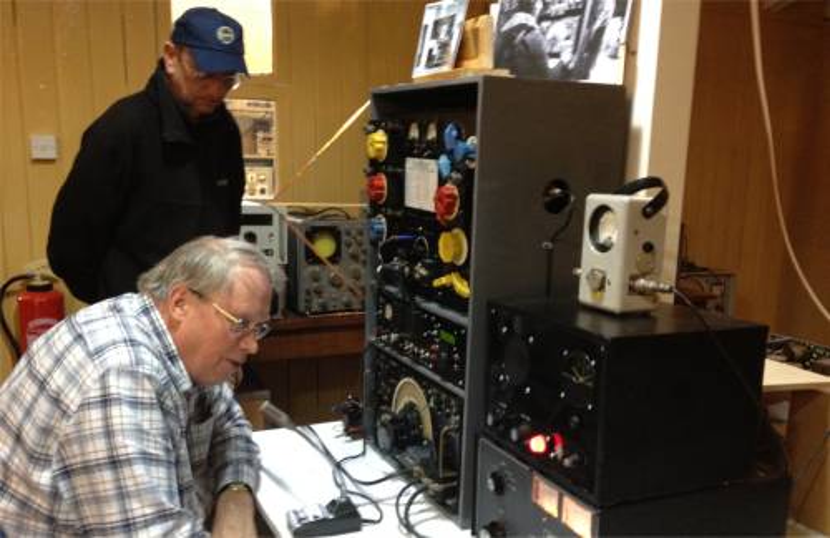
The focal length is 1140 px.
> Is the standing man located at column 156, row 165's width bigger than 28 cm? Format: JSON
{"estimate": true}
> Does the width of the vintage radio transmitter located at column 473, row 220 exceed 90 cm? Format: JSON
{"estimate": false}
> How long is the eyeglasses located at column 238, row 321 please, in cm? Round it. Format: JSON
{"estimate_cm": 16}
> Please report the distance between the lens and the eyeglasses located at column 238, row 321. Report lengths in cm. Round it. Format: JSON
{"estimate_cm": 203}
